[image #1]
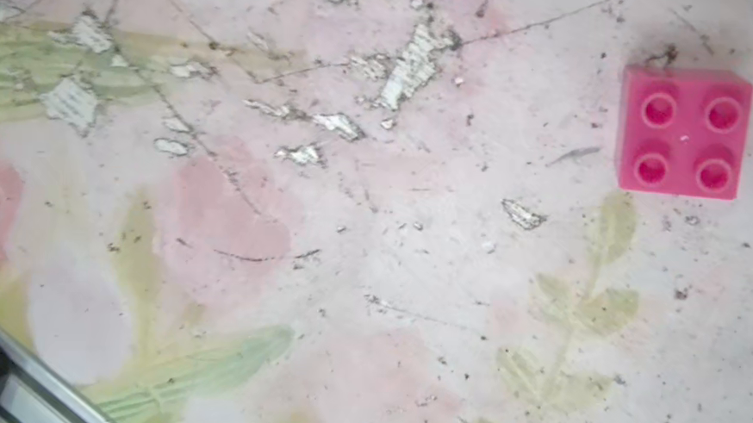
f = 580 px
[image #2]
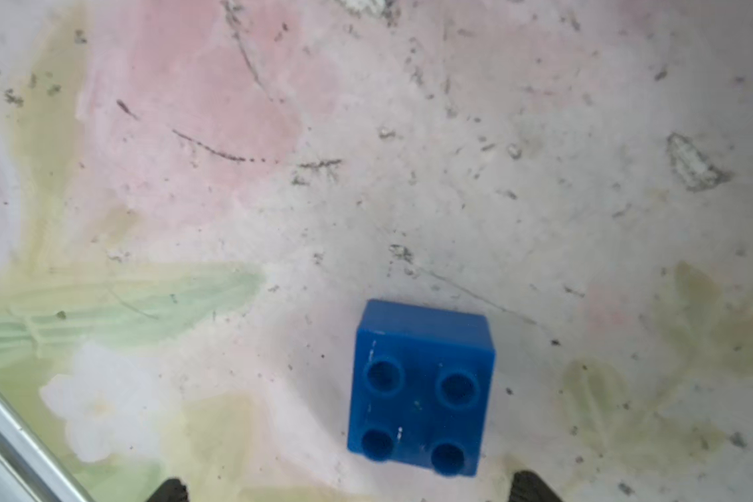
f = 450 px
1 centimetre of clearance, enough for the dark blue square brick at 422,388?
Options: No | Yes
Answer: No
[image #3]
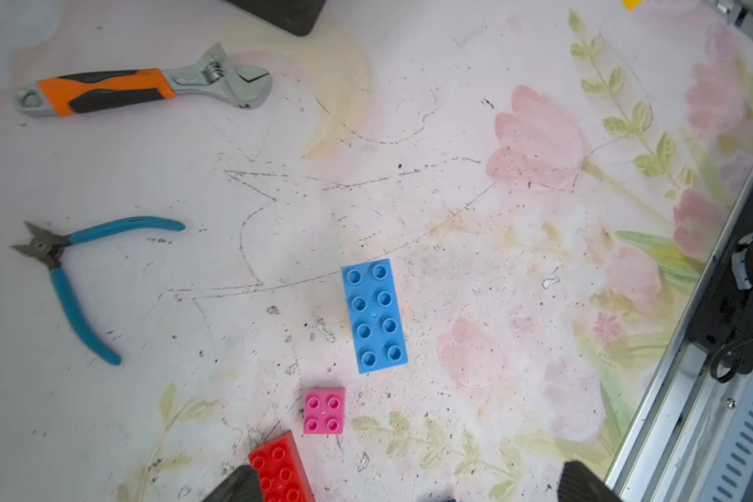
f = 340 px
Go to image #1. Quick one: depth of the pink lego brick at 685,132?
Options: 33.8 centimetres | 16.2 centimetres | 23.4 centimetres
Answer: 16.2 centimetres
